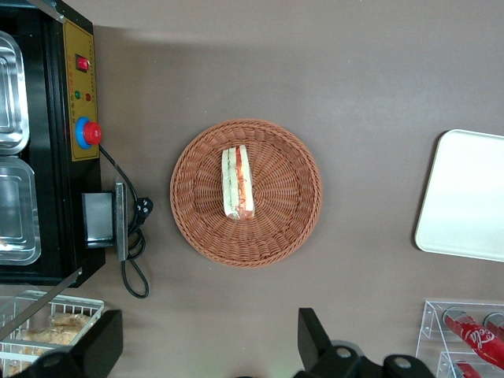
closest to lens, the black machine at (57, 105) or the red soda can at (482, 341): The black machine.
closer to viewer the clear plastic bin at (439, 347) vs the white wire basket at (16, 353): The white wire basket.
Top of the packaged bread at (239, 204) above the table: 13.1 cm.
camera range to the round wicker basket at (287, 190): 62.6 cm.
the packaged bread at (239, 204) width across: 5.1 cm.
